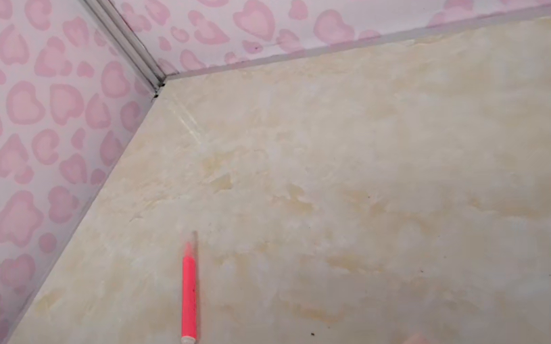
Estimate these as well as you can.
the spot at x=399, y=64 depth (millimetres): 590
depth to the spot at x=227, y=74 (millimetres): 778
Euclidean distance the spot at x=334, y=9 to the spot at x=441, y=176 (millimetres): 292
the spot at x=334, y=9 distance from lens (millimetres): 657
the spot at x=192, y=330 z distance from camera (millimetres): 484
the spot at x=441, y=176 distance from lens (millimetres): 476
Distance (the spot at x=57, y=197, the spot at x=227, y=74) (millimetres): 371
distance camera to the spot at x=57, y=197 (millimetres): 770
